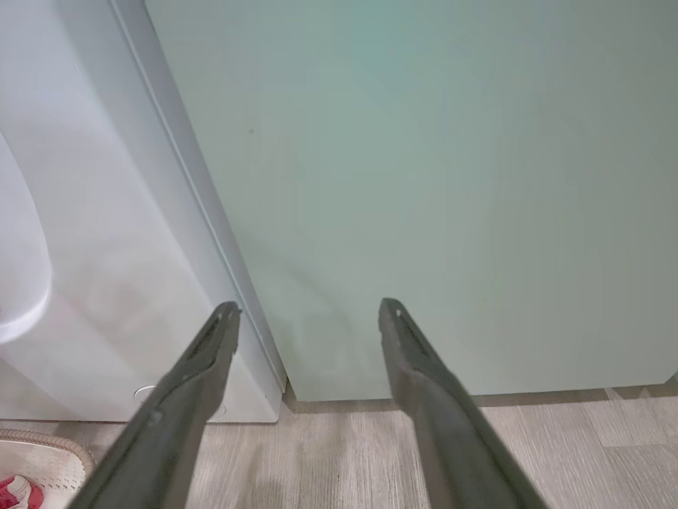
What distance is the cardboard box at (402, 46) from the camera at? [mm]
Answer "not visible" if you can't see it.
not visible
Point to a white front-loading washing machine, then give the depth in mm. Answer "not visible" if you can't see it.
(88, 268), 235 mm
Work out how far the spot at pixel (490, 132) is from the camera's viewpoint. [mm]
183
